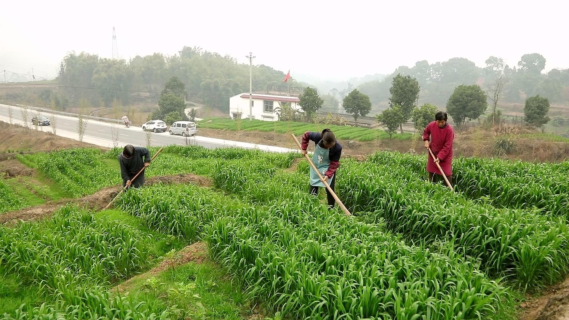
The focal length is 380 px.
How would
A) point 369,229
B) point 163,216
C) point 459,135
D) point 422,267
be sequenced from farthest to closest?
point 459,135 → point 163,216 → point 369,229 → point 422,267

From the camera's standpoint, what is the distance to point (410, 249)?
4020 mm

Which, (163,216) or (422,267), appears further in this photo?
(163,216)

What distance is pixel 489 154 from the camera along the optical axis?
53.5 ft

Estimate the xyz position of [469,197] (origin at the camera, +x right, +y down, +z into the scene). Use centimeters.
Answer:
(340, 68, 692)

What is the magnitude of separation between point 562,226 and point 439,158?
2486mm

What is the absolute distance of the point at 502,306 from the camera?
3381mm

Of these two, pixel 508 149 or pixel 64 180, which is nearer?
pixel 64 180

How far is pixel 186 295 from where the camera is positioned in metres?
3.52

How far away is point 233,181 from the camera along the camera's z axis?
25.2ft

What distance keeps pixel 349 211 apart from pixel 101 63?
54775 mm

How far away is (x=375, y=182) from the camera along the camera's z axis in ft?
20.5

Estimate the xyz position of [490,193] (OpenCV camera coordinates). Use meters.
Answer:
(3.64, 0.60, 6.66)

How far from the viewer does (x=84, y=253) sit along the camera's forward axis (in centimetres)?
440

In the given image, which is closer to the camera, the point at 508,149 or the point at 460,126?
the point at 508,149

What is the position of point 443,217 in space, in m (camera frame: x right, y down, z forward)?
(2.04, 0.73, 4.83)

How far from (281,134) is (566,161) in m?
19.7

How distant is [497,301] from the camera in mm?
3361

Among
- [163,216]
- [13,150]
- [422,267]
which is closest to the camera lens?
[422,267]

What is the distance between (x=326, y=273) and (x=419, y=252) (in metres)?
1.02

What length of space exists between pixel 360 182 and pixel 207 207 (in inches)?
99.8

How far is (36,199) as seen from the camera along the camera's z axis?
29.0 ft

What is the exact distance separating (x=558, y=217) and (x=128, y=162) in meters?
6.85
